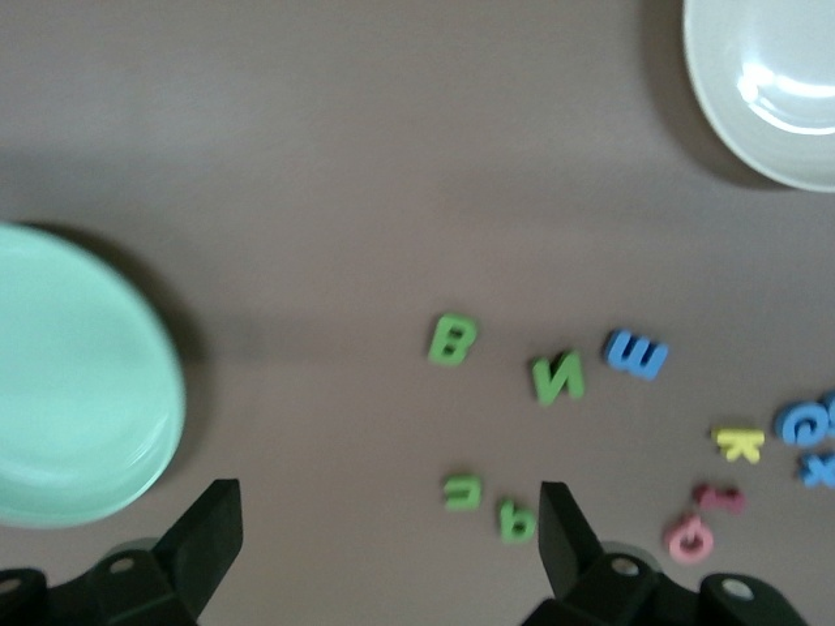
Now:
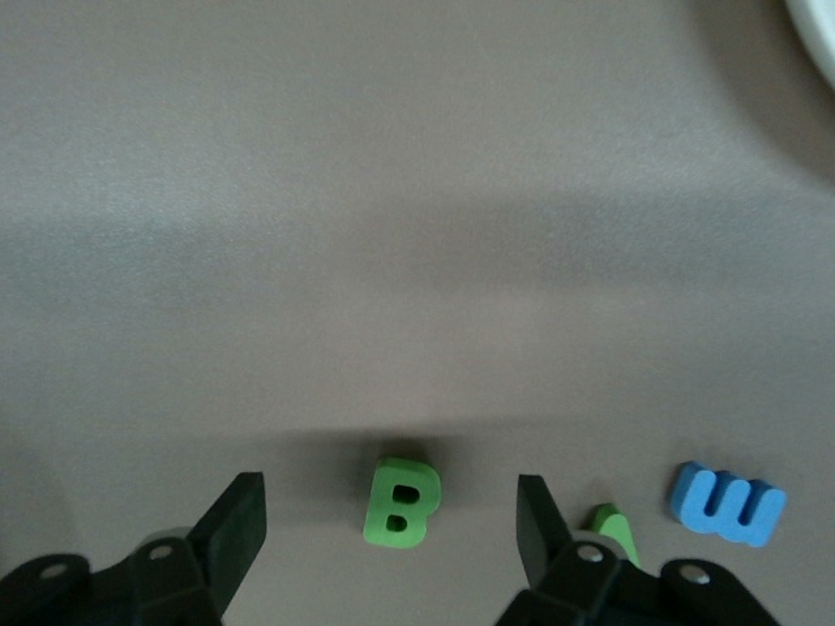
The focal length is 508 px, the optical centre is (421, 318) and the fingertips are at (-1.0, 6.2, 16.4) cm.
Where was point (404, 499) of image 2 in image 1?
[454, 336]
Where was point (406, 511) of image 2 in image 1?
[455, 342]
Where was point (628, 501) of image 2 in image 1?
[580, 349]
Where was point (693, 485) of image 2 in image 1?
[617, 340]
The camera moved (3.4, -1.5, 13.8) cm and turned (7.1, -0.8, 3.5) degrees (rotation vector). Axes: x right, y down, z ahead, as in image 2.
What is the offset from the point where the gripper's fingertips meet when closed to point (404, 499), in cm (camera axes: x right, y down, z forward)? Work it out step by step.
Same point in image 1: (454, 336)
Lens distortion: small
With the camera's turn undone = (454, 336) rotated by (-7.1, 0.8, -3.5) degrees = (465, 397)
Shift in y = 397 - 499 = -102 px
Pixels from centre = 397 - 318 = 79 px
Depth = (focal length * move down - pixels from centre * move ahead) / shift = (508 * (-1.5) - 79 * 13.8) / (-102) = (-762 - 1090.2) / (-102) = -1852.2 / (-102) = 18.2 cm
Right of the camera = (x - centre x) * depth / focal length = (404 - 421) * 18.2 / 508 = -0.6 cm
Down from the camera = (y - centre y) * depth / focal length = (499 - 318) * 18.2 / 508 = 6.5 cm
From the fingertips = (right, down, depth) - fingertips = (-0.6, 6.5, 18.2) - (-1.0, 6.2, 16.4) = (0.4, 0.3, 1.8) cm
Between the fingers? no
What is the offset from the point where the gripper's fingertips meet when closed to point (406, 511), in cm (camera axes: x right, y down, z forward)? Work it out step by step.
Same point in image 1: (455, 342)
Lens distortion: small
With the camera's turn undone = (455, 342) rotated by (-7.1, 0.8, -3.5) degrees = (466, 403)
Shift in y = 403 - 511 = -108 px
Pixels from centre = 403 - 318 = 85 px
Depth = (focal length * move down - pixels from centre * move ahead) / shift = (508 * (-1.5) - 85 * 13.8) / (-108) = (-762 - 1173) / (-108) = -1935 / (-108) = 17.9 cm
Right of the camera = (x - centre x) * depth / focal length = (406 - 421) * 17.9 / 508 = -0.5 cm
Down from the camera = (y - centre y) * depth / focal length = (511 - 318) * 17.9 / 508 = 6.8 cm
From the fingertips = (right, down, depth) - fingertips = (-0.5, 6.8, 17.9) - (-1.0, 6.2, 16.4) = (0.5, 0.6, 1.5) cm
Between the fingers? maybe
